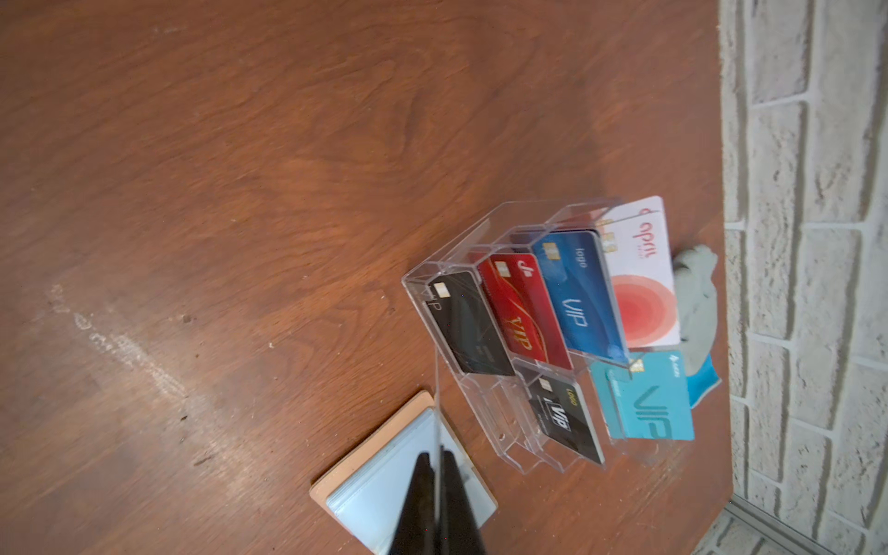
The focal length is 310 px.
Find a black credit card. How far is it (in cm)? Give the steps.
Pixel: (460, 313)
Endpoints: (442, 275), (491, 373)
Apparent size = √((491 - 442)² + (373 - 275)²) = 110 px
Real size ≈ 8.3 cm
Depth = focal length · real size / apparent size = 310 · 8.3 / 110 = 23.4 cm
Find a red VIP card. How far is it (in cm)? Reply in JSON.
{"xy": [516, 292], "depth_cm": 20.6}
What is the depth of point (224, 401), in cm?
18.9
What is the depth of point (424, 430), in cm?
24.4
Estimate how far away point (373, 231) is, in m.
0.208
